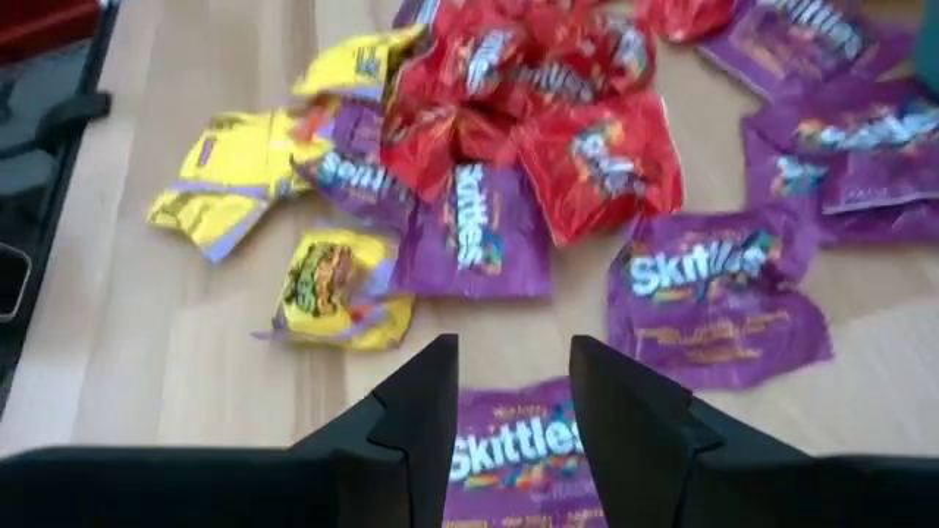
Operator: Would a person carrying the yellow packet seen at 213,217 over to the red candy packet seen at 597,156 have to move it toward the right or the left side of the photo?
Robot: right
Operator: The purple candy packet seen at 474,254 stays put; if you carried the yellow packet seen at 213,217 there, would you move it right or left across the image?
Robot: right
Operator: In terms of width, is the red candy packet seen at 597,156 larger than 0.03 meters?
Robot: yes
